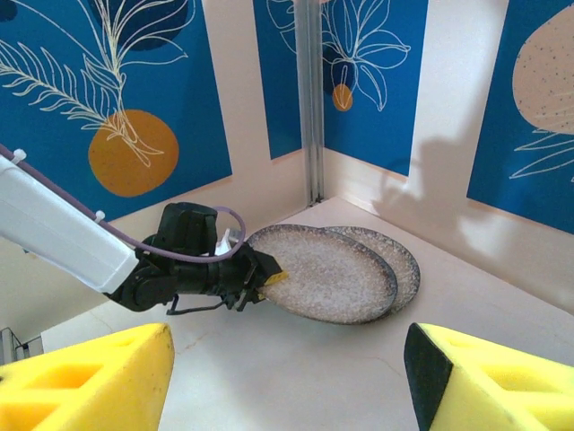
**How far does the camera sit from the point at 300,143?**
about 35.0in

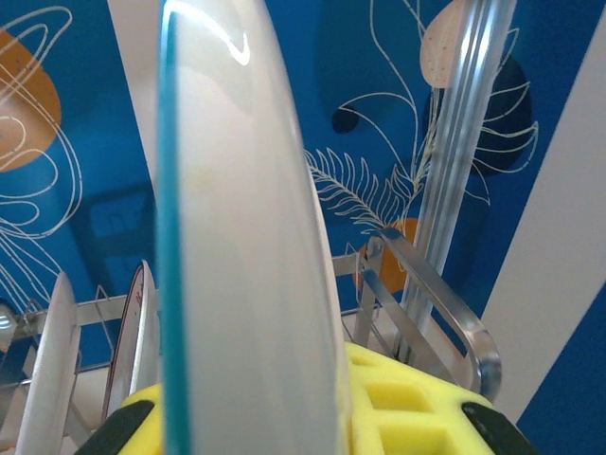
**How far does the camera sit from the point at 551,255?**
about 16.1in

